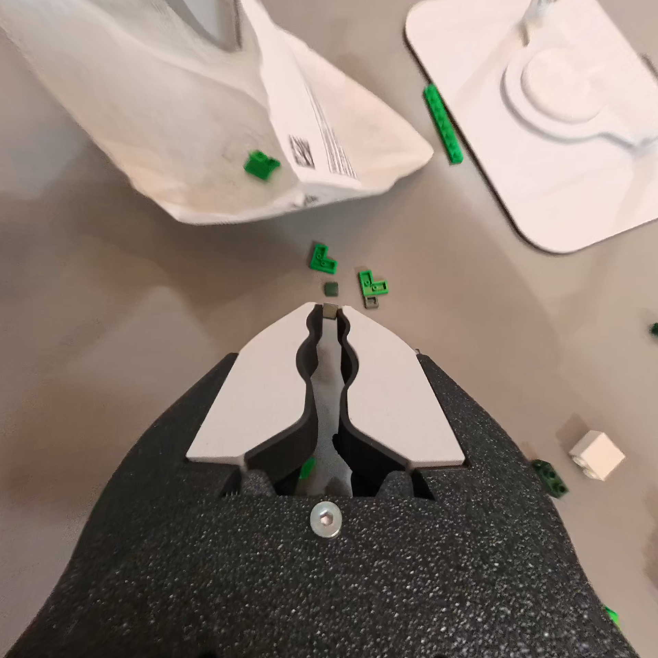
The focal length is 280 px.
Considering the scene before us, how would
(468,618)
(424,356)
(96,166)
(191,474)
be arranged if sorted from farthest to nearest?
(96,166)
(424,356)
(191,474)
(468,618)

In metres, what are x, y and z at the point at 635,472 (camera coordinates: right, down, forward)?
(0.173, 0.081, 0.156)

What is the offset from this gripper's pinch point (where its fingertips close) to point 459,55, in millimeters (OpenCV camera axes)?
(99, -199, 67)

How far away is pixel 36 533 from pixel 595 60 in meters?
0.472

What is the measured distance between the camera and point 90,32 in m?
0.117

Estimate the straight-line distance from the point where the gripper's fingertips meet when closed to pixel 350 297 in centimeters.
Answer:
3.1

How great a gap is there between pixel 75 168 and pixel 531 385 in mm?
314

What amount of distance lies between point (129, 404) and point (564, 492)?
23.6 centimetres

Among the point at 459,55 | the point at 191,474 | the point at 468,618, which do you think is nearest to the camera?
the point at 468,618

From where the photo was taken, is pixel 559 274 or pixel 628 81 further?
pixel 628 81

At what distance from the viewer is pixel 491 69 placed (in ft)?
0.686

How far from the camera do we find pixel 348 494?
0.482 ft

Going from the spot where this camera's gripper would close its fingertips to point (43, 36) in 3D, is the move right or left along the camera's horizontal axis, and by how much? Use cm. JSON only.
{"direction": "left", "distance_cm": 11.6}

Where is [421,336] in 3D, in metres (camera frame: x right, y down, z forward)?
(0.056, 0.004, 0.167)

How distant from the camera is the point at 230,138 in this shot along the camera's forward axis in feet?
0.515

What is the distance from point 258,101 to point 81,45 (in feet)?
0.253

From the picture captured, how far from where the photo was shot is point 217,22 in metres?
0.108

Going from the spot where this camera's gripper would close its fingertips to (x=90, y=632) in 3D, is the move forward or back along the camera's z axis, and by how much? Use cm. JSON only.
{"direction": "back", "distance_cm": 10.6}

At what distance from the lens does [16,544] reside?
0.439 ft

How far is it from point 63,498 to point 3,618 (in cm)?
5.3

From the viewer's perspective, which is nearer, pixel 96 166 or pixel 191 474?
pixel 191 474

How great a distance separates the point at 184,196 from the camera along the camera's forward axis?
14.1 cm

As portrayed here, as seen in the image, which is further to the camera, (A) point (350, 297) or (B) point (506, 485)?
(A) point (350, 297)

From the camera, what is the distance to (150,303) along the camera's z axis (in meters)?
0.162

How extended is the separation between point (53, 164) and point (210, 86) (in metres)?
0.121

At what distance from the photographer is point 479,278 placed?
0.580 ft

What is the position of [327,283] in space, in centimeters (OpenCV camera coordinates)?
(-0.1, -2.7, 16.7)
